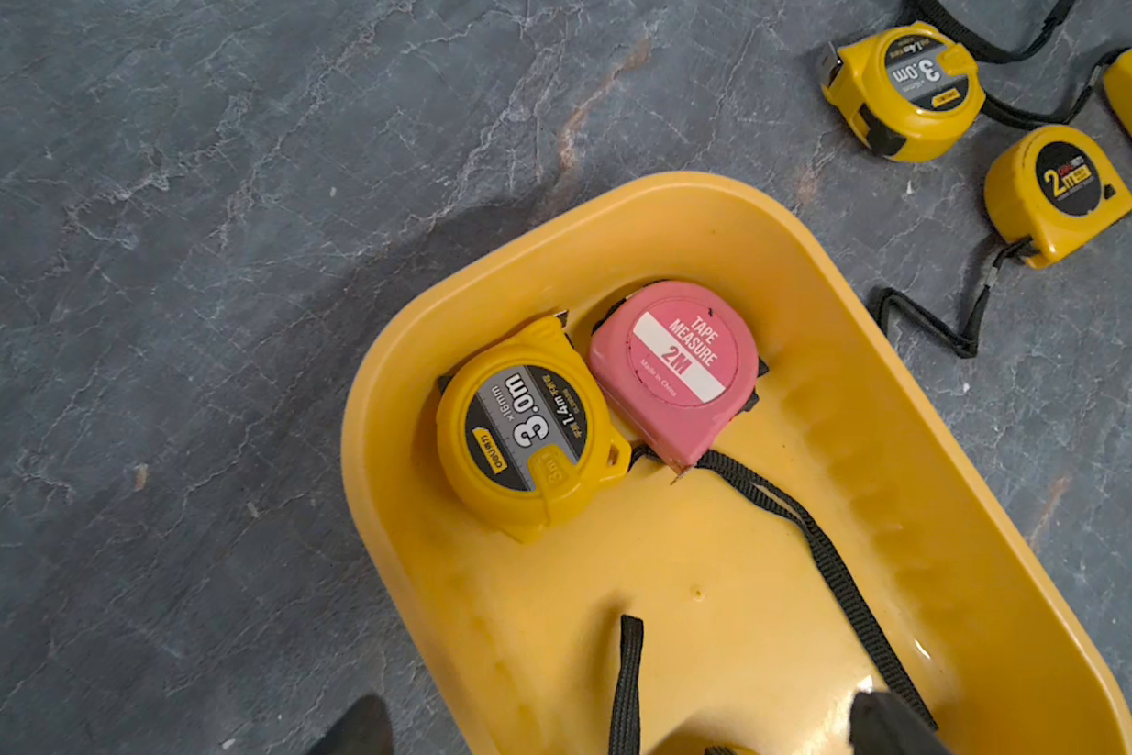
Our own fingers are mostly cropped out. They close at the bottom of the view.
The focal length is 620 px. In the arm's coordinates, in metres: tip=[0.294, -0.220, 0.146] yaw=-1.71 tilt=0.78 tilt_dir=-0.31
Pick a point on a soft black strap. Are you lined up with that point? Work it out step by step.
Soft black strap: pixel (757, 489)
Going straight down, the gripper lands at: (555, 653)
Error right in the picture ≈ 0.078 m
Error up in the picture ≈ 0.055 m
Picture right, in the arm's axes = (cos(yaw), sin(yaw)) = (cos(-1.71), sin(-1.71)) = (-0.139, -0.990)
Picture up, in the arm's axes = (-sin(yaw), cos(yaw)) = (0.990, -0.139)
Move = error right × picture right + error up × picture up = 0.078 × (-0.139, -0.990) + 0.055 × (0.990, -0.139) = (0.044, -0.085) m
Target = tip + move = (0.294, -0.220) + (0.044, -0.085) = (0.338, -0.305) m
Length of the move = √(0.044² + (-0.085)²) = 0.096 m
Lined up (within 0.02 m)? 0.096 ≥ 0.02, so no
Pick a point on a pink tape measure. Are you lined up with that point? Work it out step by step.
Pink tape measure: pixel (671, 351)
Going straight down, the gripper lands at: (555, 653)
Error right in the picture ≈ 0.039 m
Error up in the picture ≈ 0.100 m
Picture right, in the arm's axes = (cos(yaw), sin(yaw)) = (cos(-1.71), sin(-1.71)) = (-0.139, -0.990)
Picture up, in the arm's axes = (-sin(yaw), cos(yaw)) = (0.990, -0.139)
Move = error right × picture right + error up × picture up = 0.039 × (-0.139, -0.990) + 0.100 × (0.990, -0.139) = (0.094, -0.053) m
Target = tip + move = (0.294, -0.220) + (0.094, -0.053) = (0.388, -0.273) m
Length of the move = √(0.094² + (-0.053)²) = 0.108 m
Lined up (within 0.02 m)? 0.108 ≥ 0.02, so no
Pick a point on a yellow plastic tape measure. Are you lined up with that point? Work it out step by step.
Yellow plastic tape measure: pixel (530, 447)
Going straight down, the gripper lands at: (555, 653)
Error right in the picture ≈ -0.012 m
Error up in the picture ≈ 0.063 m
Picture right, in the arm's axes = (cos(yaw), sin(yaw)) = (cos(-1.71), sin(-1.71)) = (-0.139, -0.990)
Picture up, in the arm's axes = (-sin(yaw), cos(yaw)) = (0.990, -0.139)
Move = error right × picture right + error up × picture up = -0.012 × (-0.139, -0.990) + 0.063 × (0.990, -0.139) = (0.064, 0.003) m
Target = tip + move = (0.294, -0.220) + (0.064, 0.003) = (0.358, -0.217) m
Length of the move = √(0.064² + 0.003²) = 0.064 m
Lined up (within 0.02 m)? 0.064 ≥ 0.02, so no
